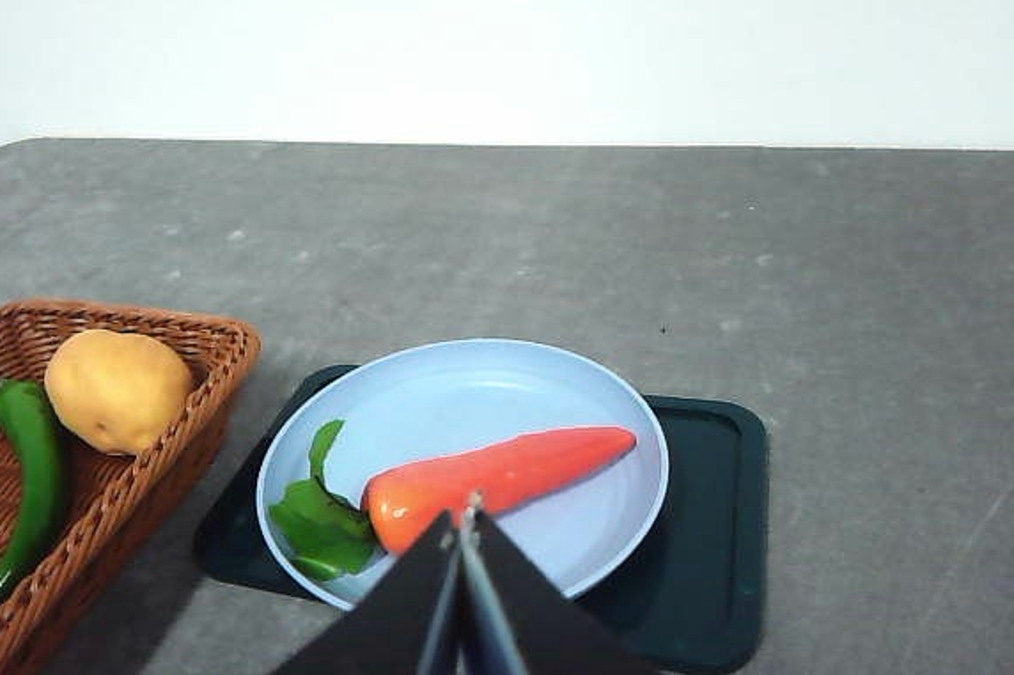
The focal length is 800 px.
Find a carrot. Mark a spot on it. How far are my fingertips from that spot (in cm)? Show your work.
Where the fingertips would meet: at (467, 568), depth ~ 12.3 cm
Carrot: at (491, 475), depth ~ 36.7 cm
Ahead = object depth - fingertip depth = 36.7 - 12.3 = 24.4 cm
Right of the fingertips ~ 1.3 cm
Down from the fingertips ~ 1.6 cm
Distance = sqrt(ahead**2 + right**2 + down**2) = sqrt(24.4**2 + 1.3**2 + 1.6**2) = 24.5 cm
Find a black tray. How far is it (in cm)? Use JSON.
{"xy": [702, 558], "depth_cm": 35.4}
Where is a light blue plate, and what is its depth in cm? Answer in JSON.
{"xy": [467, 390], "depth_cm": 45.5}
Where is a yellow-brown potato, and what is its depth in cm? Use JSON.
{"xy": [117, 390], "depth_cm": 40.1}
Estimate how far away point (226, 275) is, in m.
0.624
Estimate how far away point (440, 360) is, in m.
0.459
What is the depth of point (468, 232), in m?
0.631
